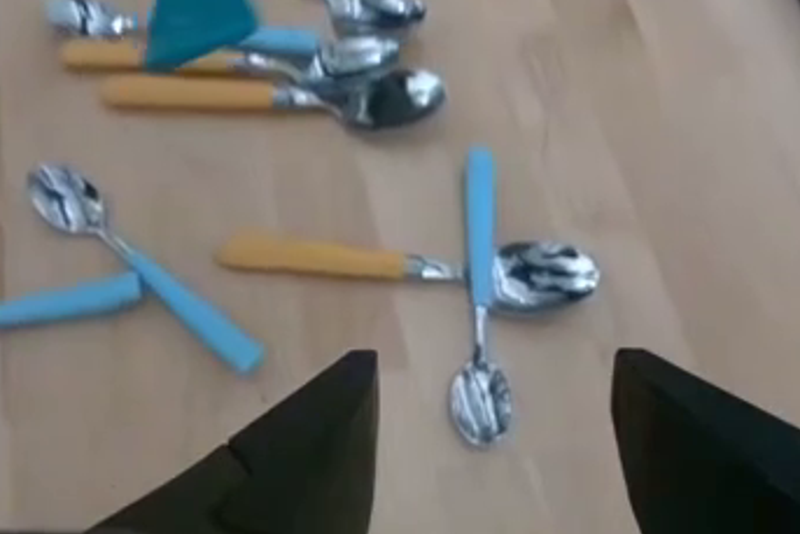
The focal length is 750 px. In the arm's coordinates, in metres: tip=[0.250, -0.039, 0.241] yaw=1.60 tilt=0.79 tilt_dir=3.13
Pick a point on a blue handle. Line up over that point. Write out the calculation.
Blue handle: pixel (94, 299)
Going straight down, the gripper lands at: (420, 521)
Offset right in the picture ~ -0.159 m
Offset up in the picture ~ 0.099 m
Picture right, in the arm's axes = (cos(yaw), sin(yaw)) = (cos(1.60), sin(1.60)) = (-0.029, 1.000)
Picture up, in the arm's axes = (-sin(yaw), cos(yaw)) = (-1.000, -0.029)
Move = offset right * picture right + offset up * picture up = -0.159 * (-0.029, 1.000) + 0.099 * (-1.000, -0.029) = (-0.094, -0.162) m
Target = tip + move = (0.250, -0.039) + (-0.094, -0.162) = (0.156, -0.201) m
Distance to move = sqrt((-0.094)**2 + (-0.162)**2) = 0.187 m
Already lined up (within 0.02 m)? 0.187 >= 0.02, so no
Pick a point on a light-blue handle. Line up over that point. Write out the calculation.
Light-blue handle: pixel (481, 162)
Going straight down, the gripper lands at: (420, 521)
Offset right in the picture ~ 0.031 m
Offset up in the picture ~ 0.181 m
Picture right, in the arm's axes = (cos(yaw), sin(yaw)) = (cos(1.60), sin(1.60)) = (-0.029, 1.000)
Picture up, in the arm's axes = (-sin(yaw), cos(yaw)) = (-1.000, -0.029)
Move = offset right * picture right + offset up * picture up = 0.031 * (-0.029, 1.000) + 0.181 * (-1.000, -0.029) = (-0.182, 0.026) m
Target = tip + move = (0.250, -0.039) + (-0.182, 0.026) = (0.068, -0.013) m
Distance to move = sqrt((-0.182)**2 + 0.026**2) = 0.184 m
Already lined up (within 0.02 m)? 0.184 >= 0.02, so no
